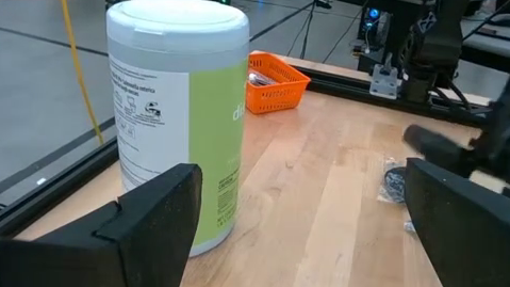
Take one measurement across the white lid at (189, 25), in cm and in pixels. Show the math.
True size ≈ 9.9 cm
Opposite edges: (107, 25), (248, 25)
Apparent size = 248 − 107 = 141 px
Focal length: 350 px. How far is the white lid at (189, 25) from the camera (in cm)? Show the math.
Distance = focal length × true size ÷ apparent size = 350 × 9.9 ÷ 141 = 24.6 cm
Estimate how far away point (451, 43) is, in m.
0.58
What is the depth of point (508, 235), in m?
0.07
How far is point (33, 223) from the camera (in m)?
0.33
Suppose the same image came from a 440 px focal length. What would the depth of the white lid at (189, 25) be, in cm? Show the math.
Distance = focal length × true size ÷ apparent size = 440 × 9.9 ÷ 141 = 30.9 cm
